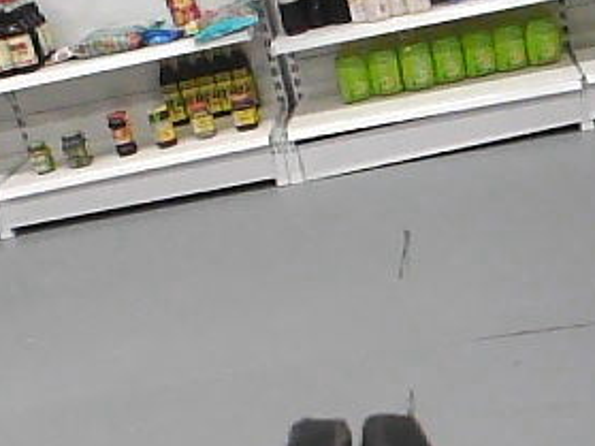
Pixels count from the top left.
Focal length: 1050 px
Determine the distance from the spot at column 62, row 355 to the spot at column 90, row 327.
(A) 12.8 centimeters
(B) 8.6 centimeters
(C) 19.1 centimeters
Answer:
A
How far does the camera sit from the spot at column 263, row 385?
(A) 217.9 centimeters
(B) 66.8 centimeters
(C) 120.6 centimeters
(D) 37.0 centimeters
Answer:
A
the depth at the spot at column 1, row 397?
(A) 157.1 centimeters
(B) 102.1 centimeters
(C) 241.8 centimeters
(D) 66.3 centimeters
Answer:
C
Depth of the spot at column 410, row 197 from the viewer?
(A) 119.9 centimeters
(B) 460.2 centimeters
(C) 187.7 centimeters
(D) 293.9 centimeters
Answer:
D
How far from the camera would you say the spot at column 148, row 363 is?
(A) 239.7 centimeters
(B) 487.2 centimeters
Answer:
A
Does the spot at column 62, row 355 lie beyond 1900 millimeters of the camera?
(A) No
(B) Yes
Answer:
B
